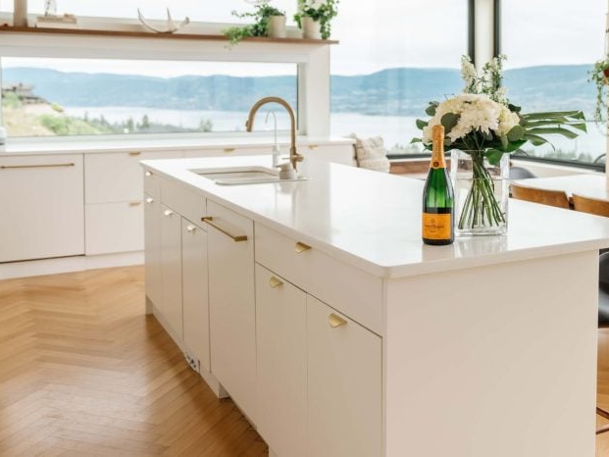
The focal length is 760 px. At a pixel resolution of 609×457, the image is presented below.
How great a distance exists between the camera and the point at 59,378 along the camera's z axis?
343 centimetres

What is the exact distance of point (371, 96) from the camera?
7.66 m

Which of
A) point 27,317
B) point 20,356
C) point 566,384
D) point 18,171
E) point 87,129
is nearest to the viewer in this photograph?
point 566,384

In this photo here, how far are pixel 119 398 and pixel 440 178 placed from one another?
190 centimetres

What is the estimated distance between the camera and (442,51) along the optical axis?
794cm

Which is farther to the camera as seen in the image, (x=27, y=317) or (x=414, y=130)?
(x=414, y=130)

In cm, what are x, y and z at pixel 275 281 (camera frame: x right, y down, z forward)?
(-9, 17, 237)

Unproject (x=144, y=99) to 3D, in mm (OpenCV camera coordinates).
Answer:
(-1397, -1128, 6612)

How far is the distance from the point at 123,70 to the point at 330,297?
499 centimetres

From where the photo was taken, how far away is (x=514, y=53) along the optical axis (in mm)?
7638

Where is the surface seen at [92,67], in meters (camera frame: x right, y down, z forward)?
(-1.78, -1.35, 6.33)

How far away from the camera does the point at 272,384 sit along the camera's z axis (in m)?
2.46

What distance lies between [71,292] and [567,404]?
3.68 metres

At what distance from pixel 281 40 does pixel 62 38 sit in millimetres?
1850

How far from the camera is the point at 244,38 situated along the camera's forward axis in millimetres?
6541

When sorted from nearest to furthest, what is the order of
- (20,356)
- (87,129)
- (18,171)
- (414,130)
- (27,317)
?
(20,356) → (27,317) → (18,171) → (87,129) → (414,130)

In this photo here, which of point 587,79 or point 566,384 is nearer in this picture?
point 566,384

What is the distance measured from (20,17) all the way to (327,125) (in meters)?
2.84

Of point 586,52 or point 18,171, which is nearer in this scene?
point 18,171

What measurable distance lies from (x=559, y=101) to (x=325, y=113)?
217cm

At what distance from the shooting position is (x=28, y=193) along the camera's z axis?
17.5 ft

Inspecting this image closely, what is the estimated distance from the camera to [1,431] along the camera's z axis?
2855 mm

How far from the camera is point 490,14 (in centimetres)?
785
